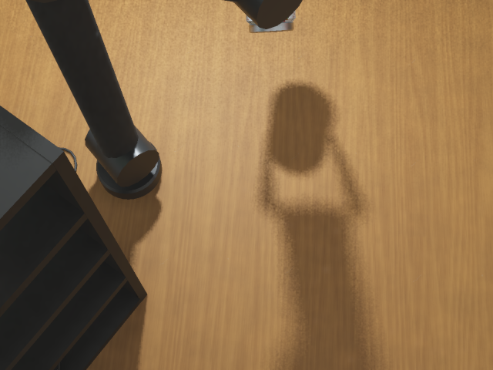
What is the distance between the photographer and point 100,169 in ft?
4.096

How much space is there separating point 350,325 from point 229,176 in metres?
0.348

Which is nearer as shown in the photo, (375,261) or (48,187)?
(48,187)

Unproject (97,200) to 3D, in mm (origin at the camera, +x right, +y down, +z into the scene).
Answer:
(-273, 28, 1263)

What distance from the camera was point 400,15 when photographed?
4.643ft

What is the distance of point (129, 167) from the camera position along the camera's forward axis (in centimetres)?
116.1

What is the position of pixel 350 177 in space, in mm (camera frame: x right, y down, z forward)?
(193, -14, 1273)

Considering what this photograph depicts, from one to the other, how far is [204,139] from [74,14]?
20.68 inches

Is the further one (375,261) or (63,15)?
(375,261)

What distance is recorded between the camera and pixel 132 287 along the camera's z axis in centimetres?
109.6

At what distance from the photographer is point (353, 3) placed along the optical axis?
1429 mm

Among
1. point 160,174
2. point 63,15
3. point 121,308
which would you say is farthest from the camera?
point 160,174

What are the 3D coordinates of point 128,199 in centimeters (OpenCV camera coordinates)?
(-21.6, 2.6, 125.6)

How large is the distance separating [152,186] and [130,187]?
1.72 inches

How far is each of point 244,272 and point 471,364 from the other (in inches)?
15.99

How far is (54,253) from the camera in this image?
2.590ft

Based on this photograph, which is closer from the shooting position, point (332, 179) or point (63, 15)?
point (63, 15)

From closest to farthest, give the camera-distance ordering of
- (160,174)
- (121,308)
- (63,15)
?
(63,15) < (121,308) < (160,174)

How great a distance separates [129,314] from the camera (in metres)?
1.166

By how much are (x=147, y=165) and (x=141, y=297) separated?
0.744ft

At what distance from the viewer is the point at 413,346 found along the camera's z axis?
1149mm

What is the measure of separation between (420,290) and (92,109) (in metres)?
0.627

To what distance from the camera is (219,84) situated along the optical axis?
4.450ft
